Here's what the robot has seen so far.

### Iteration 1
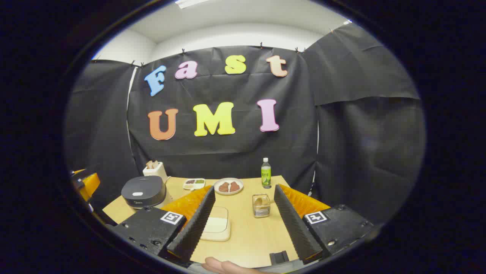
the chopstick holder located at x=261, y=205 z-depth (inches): 17.1
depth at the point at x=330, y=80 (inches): 26.5

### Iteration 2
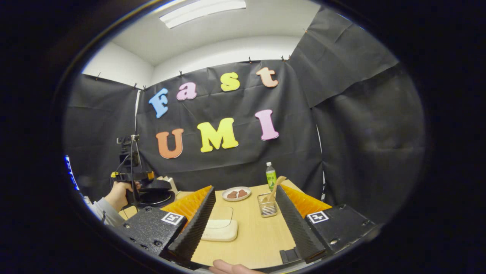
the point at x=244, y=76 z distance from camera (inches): 45.3
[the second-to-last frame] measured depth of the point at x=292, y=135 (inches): 39.1
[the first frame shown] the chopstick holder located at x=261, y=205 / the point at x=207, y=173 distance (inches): 27.4
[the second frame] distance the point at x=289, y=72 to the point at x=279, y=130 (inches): 31.3
